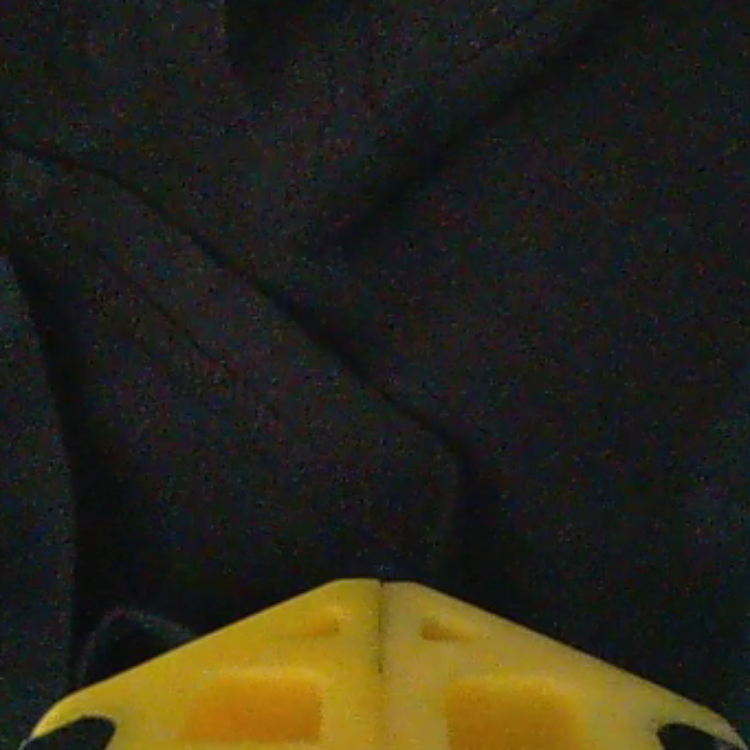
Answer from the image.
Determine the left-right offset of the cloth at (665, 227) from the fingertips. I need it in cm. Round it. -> That's 3 cm to the right.
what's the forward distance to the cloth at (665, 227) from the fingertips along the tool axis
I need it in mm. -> 24 mm.
